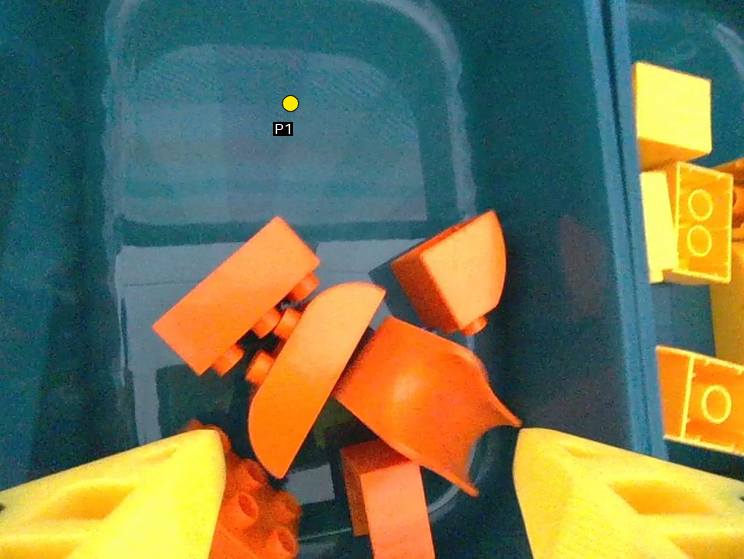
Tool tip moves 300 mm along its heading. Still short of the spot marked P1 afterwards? no
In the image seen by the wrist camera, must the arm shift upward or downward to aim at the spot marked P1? up
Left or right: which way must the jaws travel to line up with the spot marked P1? left
